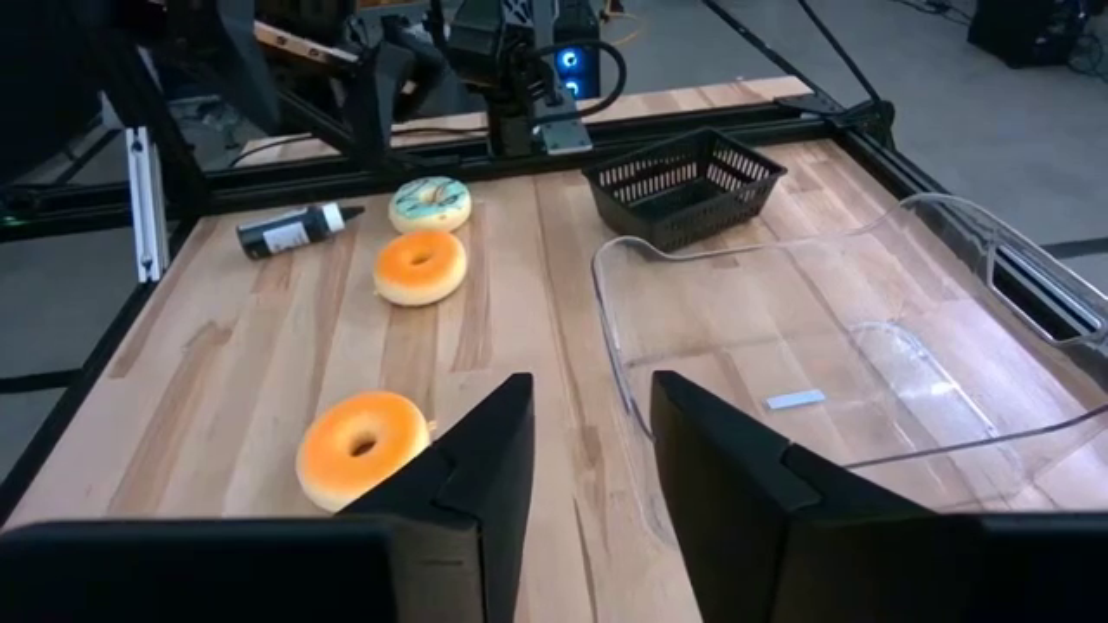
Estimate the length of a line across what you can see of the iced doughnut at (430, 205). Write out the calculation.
Real size: about 8.2 cm
Edges: (388, 206), (471, 202)
Size in pixels = sqrt((471 - 388)^2 + (206 - 202)^2) = 83 px
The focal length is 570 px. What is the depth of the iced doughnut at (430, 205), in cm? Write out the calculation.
Distance = focal length * real size / size in pixels = 570 * 8.2 / 83 = 56.3 cm
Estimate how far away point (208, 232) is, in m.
0.600
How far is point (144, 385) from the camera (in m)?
0.440
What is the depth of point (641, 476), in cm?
35.1
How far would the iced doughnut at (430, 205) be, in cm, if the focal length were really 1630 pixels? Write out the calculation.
Distance = focal length * real size / size in pixels = 1630 * 8.2 / 83 = 161.0 cm
